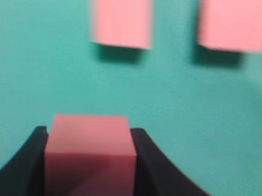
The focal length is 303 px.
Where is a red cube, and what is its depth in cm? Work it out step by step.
Position in the image: (89, 161)
Edge pixels: (44, 167), (135, 167)
Size in pixels = 135 - 44 = 91 px
Real size ≈ 2.9 cm
Distance from the camera = focal length × real size / size in pixels = 303 × 2.9 / 91 = 9.7 cm
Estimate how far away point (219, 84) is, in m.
0.191
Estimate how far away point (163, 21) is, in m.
0.188
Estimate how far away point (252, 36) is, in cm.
15.2
